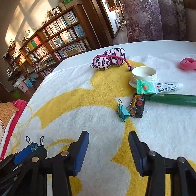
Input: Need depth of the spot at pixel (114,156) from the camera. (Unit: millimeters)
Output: The depth is 128 mm.
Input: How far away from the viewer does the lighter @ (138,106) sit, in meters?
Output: I'd say 0.16 m.
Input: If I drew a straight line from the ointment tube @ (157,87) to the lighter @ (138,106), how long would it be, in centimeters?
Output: 5 cm
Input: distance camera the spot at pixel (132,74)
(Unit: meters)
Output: Its depth is about 0.19 m.
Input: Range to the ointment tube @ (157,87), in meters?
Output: Approximately 0.16 m.
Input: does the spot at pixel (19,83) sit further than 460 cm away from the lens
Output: No
